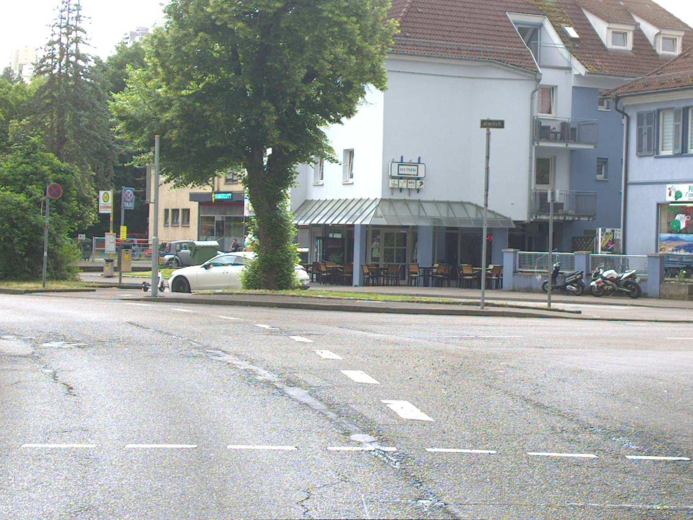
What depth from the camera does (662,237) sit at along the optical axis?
175 feet

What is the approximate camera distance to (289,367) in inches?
670

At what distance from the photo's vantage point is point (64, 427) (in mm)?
11431

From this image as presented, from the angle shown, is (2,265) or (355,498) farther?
(2,265)

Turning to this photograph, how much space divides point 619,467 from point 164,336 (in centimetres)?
1241

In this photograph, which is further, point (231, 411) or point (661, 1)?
point (661, 1)

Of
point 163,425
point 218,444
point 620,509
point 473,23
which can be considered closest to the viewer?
point 620,509

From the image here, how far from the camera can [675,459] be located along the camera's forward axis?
35.2 feet

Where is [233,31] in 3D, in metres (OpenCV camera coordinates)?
(-2.79, -5.56, 36.47)

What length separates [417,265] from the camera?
200 feet

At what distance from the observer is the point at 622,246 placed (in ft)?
175

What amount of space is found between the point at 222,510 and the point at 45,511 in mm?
949

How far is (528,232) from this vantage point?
201 ft

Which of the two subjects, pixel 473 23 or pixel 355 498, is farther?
pixel 473 23

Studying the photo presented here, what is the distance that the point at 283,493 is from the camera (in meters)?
8.68

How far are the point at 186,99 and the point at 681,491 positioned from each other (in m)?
30.6

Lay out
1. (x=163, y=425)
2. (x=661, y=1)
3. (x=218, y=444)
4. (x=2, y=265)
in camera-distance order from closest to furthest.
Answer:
(x=218, y=444) < (x=163, y=425) < (x=2, y=265) < (x=661, y=1)

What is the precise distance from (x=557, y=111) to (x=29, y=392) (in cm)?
4833

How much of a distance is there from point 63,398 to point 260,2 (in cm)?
2083

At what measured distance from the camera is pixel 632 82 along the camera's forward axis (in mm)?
61176

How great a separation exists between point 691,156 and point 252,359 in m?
36.7

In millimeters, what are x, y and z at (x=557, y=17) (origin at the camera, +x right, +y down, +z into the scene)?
(8855, -10085, 62066)

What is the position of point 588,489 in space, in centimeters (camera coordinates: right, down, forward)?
(149, 141, 914)
